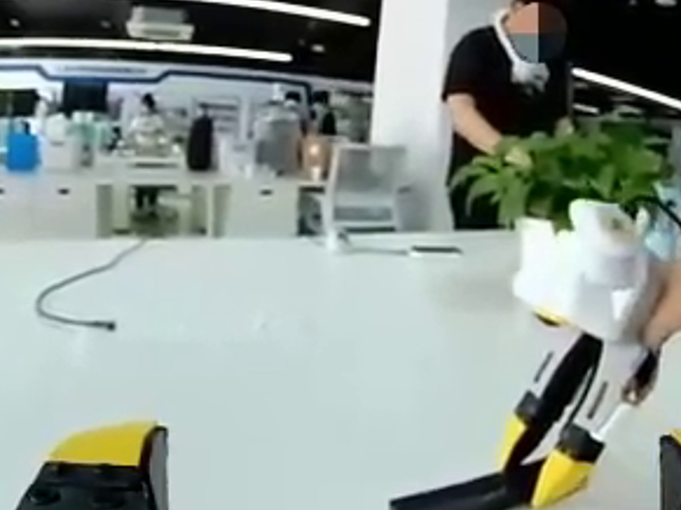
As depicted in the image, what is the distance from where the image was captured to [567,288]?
0.857ft

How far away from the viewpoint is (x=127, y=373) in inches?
18.81

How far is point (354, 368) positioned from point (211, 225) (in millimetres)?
2593

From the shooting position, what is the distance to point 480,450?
37.6 centimetres

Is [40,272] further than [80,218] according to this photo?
No

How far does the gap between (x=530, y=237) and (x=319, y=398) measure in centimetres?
50.8

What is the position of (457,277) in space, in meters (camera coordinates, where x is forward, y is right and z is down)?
(0.929, 0.222, 0.045)

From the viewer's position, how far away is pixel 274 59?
4.972 meters

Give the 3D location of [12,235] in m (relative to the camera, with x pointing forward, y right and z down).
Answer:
(2.118, -1.678, -0.043)

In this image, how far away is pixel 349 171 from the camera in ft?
9.176

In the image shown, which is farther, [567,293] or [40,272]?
[40,272]

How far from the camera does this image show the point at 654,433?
36.4 centimetres

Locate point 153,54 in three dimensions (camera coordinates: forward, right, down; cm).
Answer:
(495.6, -217.8, -214.0)

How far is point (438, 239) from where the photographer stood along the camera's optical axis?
129.9 cm

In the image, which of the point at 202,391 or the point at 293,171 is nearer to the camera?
the point at 202,391

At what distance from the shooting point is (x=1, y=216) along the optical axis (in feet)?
6.788

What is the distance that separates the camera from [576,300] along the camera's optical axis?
25.9 centimetres

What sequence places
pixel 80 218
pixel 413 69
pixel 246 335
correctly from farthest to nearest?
pixel 413 69
pixel 80 218
pixel 246 335

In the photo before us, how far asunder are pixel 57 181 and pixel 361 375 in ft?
7.895

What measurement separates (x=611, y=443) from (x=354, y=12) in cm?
495.1

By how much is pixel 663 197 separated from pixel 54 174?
9.741ft

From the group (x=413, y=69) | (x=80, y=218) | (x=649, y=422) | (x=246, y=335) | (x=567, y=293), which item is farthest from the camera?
(x=413, y=69)

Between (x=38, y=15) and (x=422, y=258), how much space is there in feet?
17.954
